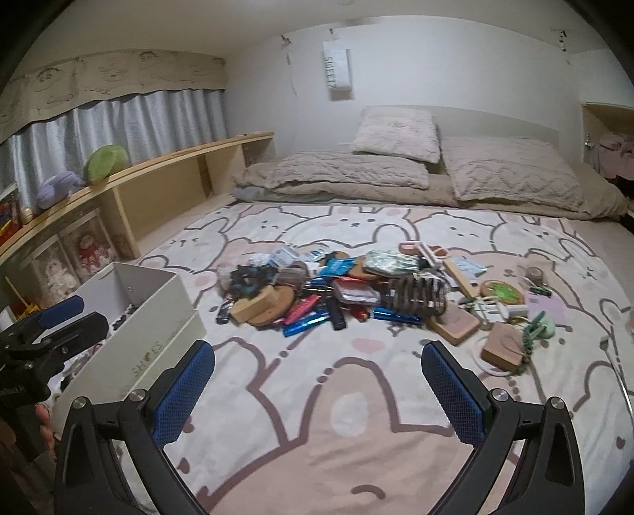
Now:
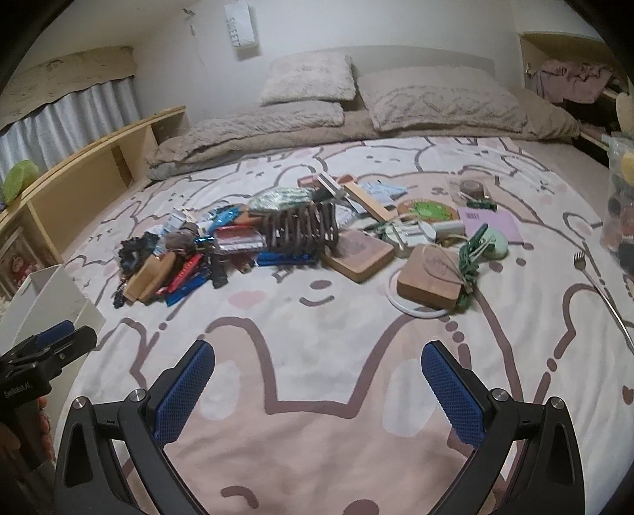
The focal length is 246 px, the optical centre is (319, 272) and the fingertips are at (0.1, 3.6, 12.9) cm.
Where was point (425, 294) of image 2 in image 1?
[499, 360]
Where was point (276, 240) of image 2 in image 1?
[397, 302]
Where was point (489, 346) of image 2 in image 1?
[534, 399]
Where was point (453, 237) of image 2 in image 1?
[519, 318]
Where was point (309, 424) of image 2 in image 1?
[422, 440]
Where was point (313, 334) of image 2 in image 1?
[424, 380]
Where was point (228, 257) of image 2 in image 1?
[350, 306]
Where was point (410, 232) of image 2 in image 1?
[490, 310]
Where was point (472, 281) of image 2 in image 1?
[530, 354]
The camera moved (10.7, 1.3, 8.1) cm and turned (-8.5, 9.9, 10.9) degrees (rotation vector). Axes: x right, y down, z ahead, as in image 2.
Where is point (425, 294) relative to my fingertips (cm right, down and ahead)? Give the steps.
In image 1: (499, 360)
Lens distortion: too large to triangulate
Depth ≈ 21.3 cm
Right of the camera ≈ 10.0 cm
Down from the camera ≈ 2.0 cm
From the fingertips = (right, down, depth) - fingertips = (10.0, 2.0, 21.3) - (0.1, 3.6, 12.9) = (9.9, -1.6, 8.4) cm
If I closed now, would that point be between the fingertips? no
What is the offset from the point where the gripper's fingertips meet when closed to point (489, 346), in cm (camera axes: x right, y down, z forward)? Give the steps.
In image 1: (534, 399)
Lens distortion: too large to triangulate
Depth ≈ 16.8 cm
Right of the camera ≈ 14.8 cm
Down from the camera ≈ 6.4 cm
From the fingertips = (right, down, depth) - fingertips = (14.8, 6.4, 16.8) - (0.1, 3.6, 12.9) = (14.7, 2.8, 3.9) cm
If I closed now, would that point be between the fingertips? no
